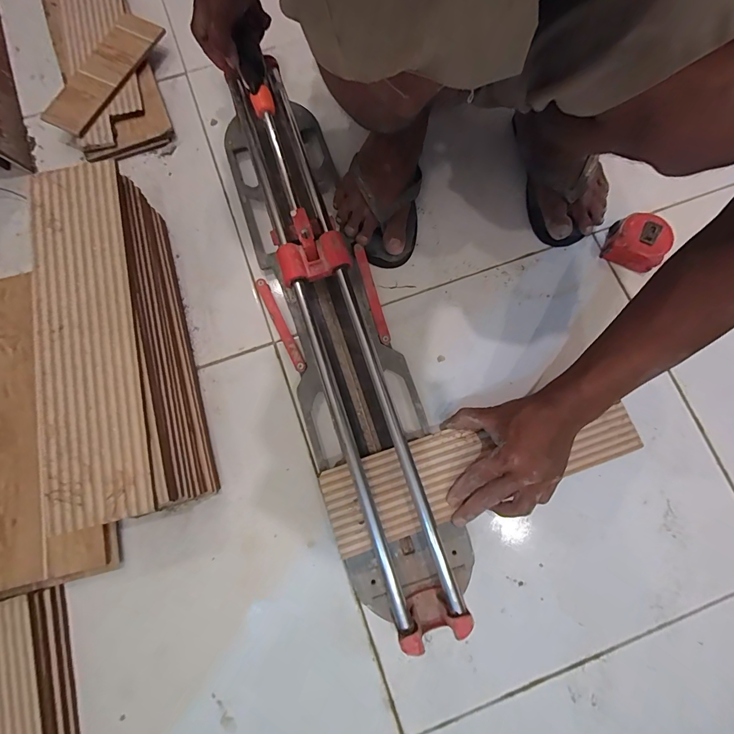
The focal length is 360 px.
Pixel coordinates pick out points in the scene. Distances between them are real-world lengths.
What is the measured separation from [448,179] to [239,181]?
32.0cm

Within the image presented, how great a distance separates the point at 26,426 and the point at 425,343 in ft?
1.729

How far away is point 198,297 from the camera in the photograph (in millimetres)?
519

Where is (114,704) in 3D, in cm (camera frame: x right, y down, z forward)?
(-28.7, 38.4, 41.0)

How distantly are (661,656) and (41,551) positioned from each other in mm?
738

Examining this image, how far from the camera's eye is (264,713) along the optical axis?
1.356ft

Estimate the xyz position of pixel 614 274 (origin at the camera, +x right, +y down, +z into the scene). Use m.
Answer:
(0.361, -0.134, 0.526)

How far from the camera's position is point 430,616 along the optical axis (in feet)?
1.323

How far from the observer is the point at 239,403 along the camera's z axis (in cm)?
48.9

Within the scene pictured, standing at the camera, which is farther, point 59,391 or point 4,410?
point 4,410

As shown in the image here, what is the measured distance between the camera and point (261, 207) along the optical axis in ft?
1.819

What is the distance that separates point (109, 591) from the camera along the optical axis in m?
0.430

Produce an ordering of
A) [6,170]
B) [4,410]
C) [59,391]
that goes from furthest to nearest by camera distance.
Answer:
[6,170] → [4,410] → [59,391]

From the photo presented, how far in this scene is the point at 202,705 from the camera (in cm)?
41.1

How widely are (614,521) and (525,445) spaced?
0.202m

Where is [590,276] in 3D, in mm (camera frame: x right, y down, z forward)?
(327, -132, 527)

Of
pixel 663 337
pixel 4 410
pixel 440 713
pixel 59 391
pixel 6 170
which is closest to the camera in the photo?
pixel 663 337

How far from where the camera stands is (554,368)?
19.45 inches

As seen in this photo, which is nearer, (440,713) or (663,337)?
(663,337)

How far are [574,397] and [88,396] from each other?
493mm

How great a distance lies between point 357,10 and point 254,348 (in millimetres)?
390

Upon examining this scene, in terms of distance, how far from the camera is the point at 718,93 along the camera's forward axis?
0.182m

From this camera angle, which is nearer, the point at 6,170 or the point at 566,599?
the point at 566,599
